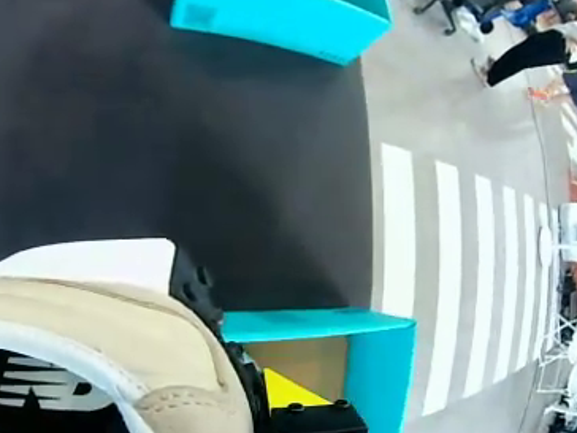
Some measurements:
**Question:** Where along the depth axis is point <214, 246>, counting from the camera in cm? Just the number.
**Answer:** 41.4

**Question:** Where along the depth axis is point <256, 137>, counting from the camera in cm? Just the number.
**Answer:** 45.7

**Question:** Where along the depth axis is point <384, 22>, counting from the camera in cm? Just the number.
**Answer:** 41.7

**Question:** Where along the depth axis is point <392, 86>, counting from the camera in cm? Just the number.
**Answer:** 170.7

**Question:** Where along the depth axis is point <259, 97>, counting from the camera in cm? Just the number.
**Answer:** 46.8

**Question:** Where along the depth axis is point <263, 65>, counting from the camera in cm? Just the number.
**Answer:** 47.8

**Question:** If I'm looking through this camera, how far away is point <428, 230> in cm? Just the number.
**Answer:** 169.5

